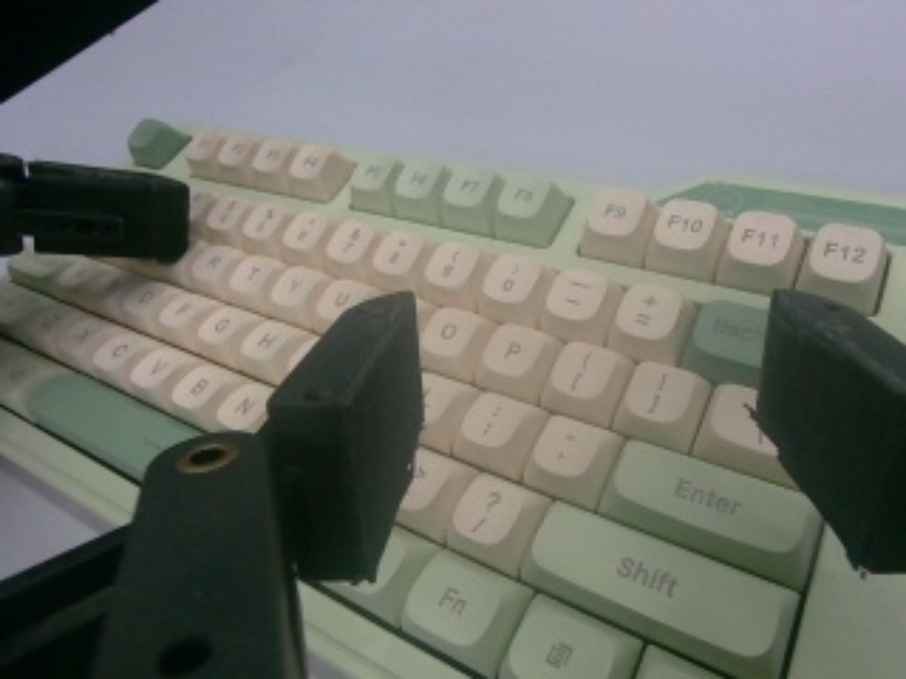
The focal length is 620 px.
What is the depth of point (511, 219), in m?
0.17
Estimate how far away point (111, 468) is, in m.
0.17
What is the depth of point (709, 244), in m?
0.15
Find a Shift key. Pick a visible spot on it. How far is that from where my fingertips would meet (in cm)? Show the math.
Where the fingertips would meet: pixel (596, 375), depth: about 11.2 cm
Shift key: pixel (717, 615), depth: about 10.7 cm
Forward = object depth - fingertip depth = 10.7 - 11.2 = -0.5 cm
Right of the fingertips: about 2.1 cm
Down from the fingertips: about 4.2 cm
Straight-line distance = sqrt(forward^2 + right^2 + down^2) = sqrt((-0.5)^2 + 2.1^2 + 4.2^2) = 4.7 cm
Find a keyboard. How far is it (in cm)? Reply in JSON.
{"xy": [612, 547], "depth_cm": 11.8}
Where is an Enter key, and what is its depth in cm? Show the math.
Position in the image: (743, 519)
Edges: (616, 471), (814, 548)
Apparent size = sqrt((814 - 616)^2 + (548 - 471)^2) = 212 px
Physical size: about 3.9 cm
Distance = focal length * physical size / apparent size = 620 * 3.9 / 212 = 11.4 cm
